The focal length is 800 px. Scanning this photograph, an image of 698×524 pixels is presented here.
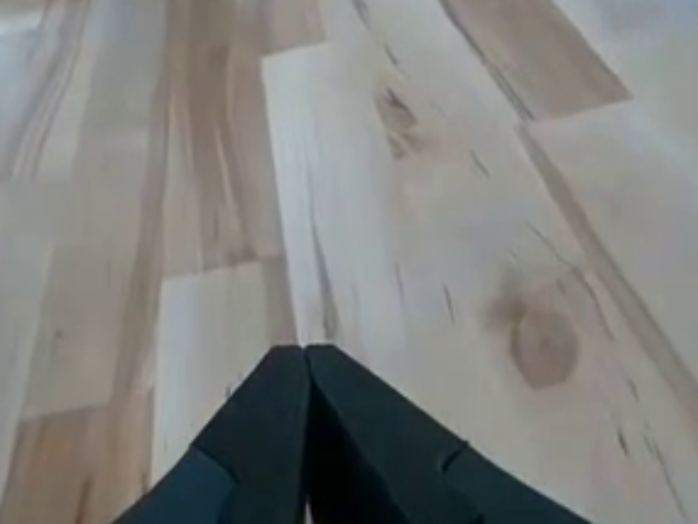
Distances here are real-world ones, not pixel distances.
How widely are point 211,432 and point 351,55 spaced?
30.5 cm

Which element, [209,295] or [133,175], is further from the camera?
[133,175]

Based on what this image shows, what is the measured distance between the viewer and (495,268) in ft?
0.812

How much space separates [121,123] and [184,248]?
0.106 m

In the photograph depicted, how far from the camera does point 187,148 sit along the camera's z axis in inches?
12.89

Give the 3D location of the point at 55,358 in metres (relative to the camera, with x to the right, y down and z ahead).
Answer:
(-0.095, 0.031, 0.247)

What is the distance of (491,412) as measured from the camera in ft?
0.688

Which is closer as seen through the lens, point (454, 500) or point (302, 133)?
point (454, 500)

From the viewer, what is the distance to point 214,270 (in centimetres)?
26.7

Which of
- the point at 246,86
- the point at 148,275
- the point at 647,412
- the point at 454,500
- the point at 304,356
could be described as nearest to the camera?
the point at 454,500

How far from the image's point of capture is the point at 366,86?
0.339 metres

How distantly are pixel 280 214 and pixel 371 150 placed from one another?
45mm

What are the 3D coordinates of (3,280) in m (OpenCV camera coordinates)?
(-0.129, 0.007, 0.283)

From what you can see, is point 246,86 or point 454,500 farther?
point 246,86

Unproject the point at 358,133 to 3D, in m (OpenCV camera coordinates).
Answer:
(0.003, -0.050, 0.313)

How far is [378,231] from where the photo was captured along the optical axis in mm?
269

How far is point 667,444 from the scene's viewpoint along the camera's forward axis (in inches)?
7.75

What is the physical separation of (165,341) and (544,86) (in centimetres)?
17.5

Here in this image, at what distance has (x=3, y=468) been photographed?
8.61 inches

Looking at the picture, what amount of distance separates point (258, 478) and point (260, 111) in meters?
0.285

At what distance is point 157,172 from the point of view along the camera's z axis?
318 millimetres

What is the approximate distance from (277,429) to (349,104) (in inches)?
10.45

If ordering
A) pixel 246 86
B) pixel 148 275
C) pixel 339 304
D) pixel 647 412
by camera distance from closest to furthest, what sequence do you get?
pixel 647 412, pixel 339 304, pixel 148 275, pixel 246 86
